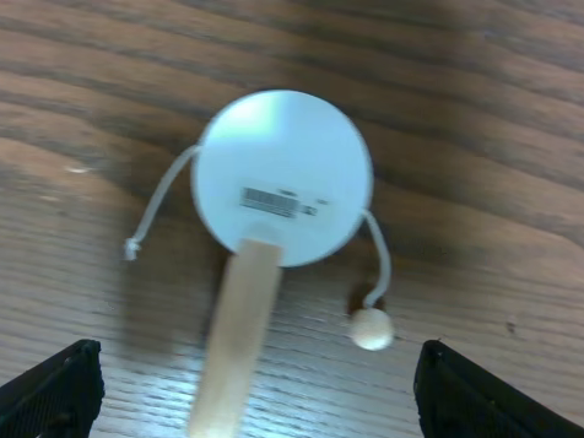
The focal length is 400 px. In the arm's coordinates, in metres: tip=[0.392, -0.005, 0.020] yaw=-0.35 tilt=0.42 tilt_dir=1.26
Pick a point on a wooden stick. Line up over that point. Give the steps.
Wooden stick: at (253, 275)
Going straight down, the gripper lands at: (249, 341)
Gap right in the image ≈ 0.001 m
Gap up in the image ≈ 0.018 m
Image right, in the arm's axes = (cos(yaw), sin(yaw)) = (cos(-0.35), sin(-0.35)) = (0.939, -0.343)
Image up, in the arm's axes = (-sin(yaw), cos(yaw)) = (0.343, 0.939)
Move = gap right × image right + gap up × image up = 0.001 × (0.939, -0.343) + 0.018 × (0.343, 0.939) = (0.007, 0.017) m
Target = tip + move = (0.392, -0.005) + (0.007, 0.017) = (0.399, 0.012) m
Distance to move = √(0.007² + 0.017²) = 0.018 m
Lined up to begin with (within 0.02 m)? 0.018 < 0.02, so yes
